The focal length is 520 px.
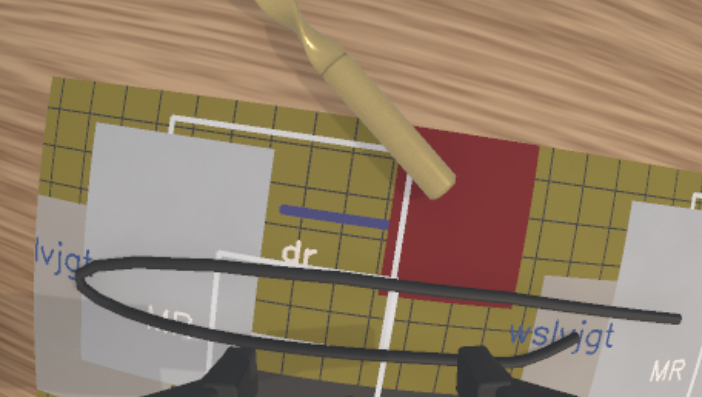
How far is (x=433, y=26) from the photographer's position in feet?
0.57

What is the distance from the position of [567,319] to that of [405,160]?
0.294ft

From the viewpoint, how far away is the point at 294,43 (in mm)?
174

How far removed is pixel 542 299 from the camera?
17.9 centimetres

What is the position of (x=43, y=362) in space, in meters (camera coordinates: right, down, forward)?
(-0.130, 0.072, 0.187)

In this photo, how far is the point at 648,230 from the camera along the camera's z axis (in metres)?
0.18

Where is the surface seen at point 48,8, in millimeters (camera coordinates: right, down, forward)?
(-122, -73, 173)

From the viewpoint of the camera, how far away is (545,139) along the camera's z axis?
0.582ft

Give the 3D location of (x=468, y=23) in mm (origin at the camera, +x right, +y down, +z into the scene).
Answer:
(42, -62, 173)

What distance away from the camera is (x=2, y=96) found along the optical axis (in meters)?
0.18

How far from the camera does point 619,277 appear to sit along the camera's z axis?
182 mm

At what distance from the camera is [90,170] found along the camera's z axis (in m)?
0.18

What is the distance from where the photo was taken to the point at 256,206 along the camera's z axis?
7.08 inches
